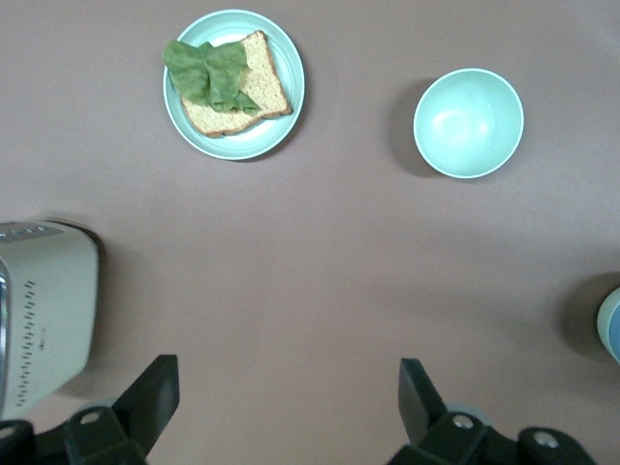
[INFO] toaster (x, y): (x=44, y=309)
